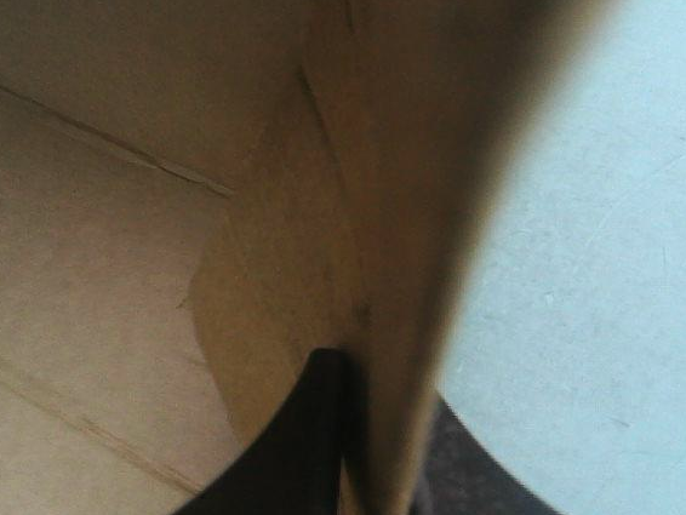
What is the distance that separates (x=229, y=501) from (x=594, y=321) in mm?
180

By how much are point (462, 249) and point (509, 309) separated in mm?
28

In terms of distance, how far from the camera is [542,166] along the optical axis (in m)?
0.24

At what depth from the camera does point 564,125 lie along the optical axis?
0.795 feet

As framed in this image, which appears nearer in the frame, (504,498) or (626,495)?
(504,498)

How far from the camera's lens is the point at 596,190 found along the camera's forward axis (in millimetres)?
236

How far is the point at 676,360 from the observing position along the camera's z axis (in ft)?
0.70

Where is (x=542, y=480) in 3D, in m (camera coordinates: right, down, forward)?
(0.066, 0.073, 0.199)

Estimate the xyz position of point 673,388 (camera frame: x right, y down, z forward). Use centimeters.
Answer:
(11.5, 4.5, 20.9)

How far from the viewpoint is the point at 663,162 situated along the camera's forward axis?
23.9cm

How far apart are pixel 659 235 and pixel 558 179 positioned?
43 mm

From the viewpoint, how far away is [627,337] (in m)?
0.21

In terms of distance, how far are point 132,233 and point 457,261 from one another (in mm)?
123

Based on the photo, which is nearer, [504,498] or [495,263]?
[504,498]

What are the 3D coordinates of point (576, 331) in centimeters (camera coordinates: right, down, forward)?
(8.4, 2.7, 21.6)

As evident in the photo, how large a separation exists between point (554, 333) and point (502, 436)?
0.137 feet

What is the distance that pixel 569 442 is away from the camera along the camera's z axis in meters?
0.20

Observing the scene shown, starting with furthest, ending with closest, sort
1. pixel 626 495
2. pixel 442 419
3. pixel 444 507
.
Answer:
1. pixel 626 495
2. pixel 442 419
3. pixel 444 507

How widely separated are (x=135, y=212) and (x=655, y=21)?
9.32 inches

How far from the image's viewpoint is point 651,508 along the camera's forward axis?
0.20 metres

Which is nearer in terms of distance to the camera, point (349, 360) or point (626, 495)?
point (349, 360)

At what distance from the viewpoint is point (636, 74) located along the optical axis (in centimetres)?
25.3

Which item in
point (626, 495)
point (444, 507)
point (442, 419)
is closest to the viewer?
point (444, 507)
